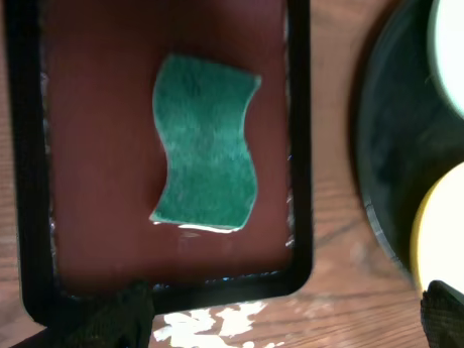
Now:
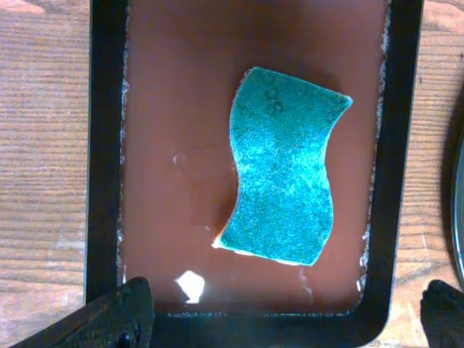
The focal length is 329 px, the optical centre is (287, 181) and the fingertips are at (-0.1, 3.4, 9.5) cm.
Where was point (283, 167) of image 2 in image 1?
[206, 142]
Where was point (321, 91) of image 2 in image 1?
[233, 72]
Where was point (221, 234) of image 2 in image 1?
[155, 209]
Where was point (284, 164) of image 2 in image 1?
[207, 140]
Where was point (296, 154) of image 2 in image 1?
[216, 130]
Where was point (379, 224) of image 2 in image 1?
[299, 188]
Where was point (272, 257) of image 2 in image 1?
[205, 223]
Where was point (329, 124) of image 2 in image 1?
[244, 102]
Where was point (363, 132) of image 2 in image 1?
[276, 110]
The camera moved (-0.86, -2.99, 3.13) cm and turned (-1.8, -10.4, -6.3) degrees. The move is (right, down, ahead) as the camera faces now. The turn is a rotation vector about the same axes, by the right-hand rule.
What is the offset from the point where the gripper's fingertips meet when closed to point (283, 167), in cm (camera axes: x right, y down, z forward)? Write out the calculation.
Same point in image 1: (206, 142)
Lens distortion: small
Without the rotation = (206, 142) rotated by (1.8, 10.4, 6.3) degrees = (272, 127)
Parallax in y = 127 - 167 = -40 px
Pixels from centre = 127 - 181 = -54 px
Depth = (focal length · move down - pixels from centre · move ahead) / parallax = (329 · (-2.99) - (-54) · 3.13) / (-40) = (-983.71 - (-169.02)) / (-40) = -814.69 / (-40) = 20.4 cm
Right of the camera = (x - centre x) · depth / focal length = (283 - 287) · 20.4 / 329 = -0.2 cm
Down from the camera = (y - centre y) · depth / focal length = (167 - 181) · 20.4 / 329 = -0.9 cm
Offset = (right, down, depth) - fingertips = (-0.2, -0.9, 20.4) - (-0.1, 3.4, 9.5) = (-0.1, -4.3, 10.9) cm
Between the fingers? no
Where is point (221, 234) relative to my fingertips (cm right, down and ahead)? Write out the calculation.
Same point in image 1: (155, 209)
Lens distortion: small
Without the rotation = (155, 209) rotated by (1.8, 10.4, 6.3) degrees = (219, 187)
Parallax in y = 187 - 234 = -47 px
Pixels from centre = 187 - 181 = 6 px
Depth = (focal length · move down - pixels from centre · move ahead) / parallax = (329 · (-2.99) - 6 · 3.13) / (-47) = (-983.71 - 18.78) / (-47) = -1002.49 / (-47) = 21.3 cm
Right of the camera = (x - centre x) · depth / focal length = (221 - 287) · 21.3 / 329 = -4.3 cm
Down from the camera = (y - centre y) · depth / focal length = (234 - 181) · 21.3 / 329 = 3.4 cm
Offset = (right, down, depth) - fingertips = (-4.3, 3.4, 21.3) - (-0.1, 3.4, 9.5) = (-4.2, 0.0, 11.8) cm
Between the fingers? no
